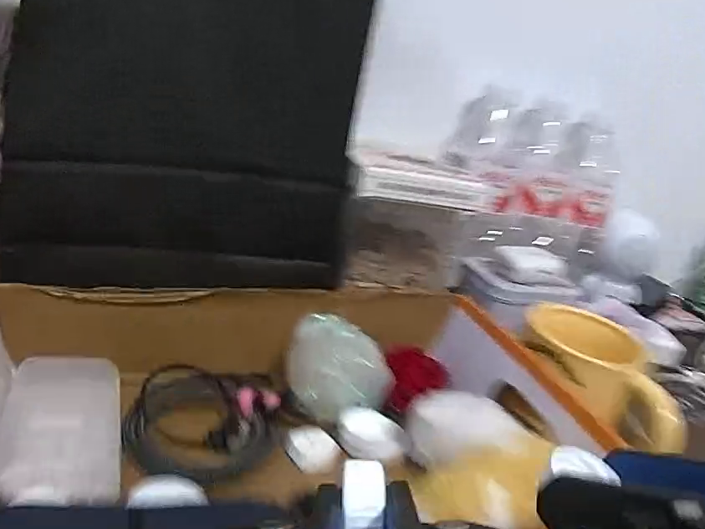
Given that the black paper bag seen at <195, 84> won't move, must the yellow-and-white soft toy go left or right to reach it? left
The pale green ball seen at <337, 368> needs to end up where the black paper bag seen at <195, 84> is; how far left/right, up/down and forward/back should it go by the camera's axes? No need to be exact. left by 10 cm, up by 19 cm and forward by 1 cm
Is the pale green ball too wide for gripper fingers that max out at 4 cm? yes
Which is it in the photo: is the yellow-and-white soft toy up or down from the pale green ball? down
